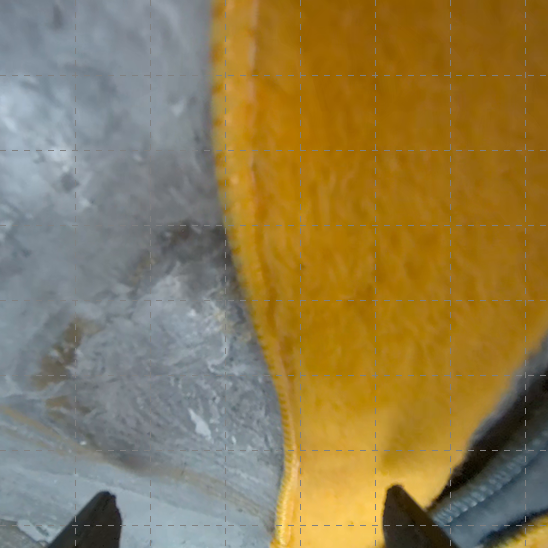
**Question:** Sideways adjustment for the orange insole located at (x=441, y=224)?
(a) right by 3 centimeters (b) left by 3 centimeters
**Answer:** (a)

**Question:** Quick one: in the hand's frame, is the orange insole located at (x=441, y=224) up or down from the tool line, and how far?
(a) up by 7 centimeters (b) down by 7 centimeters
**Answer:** (a)

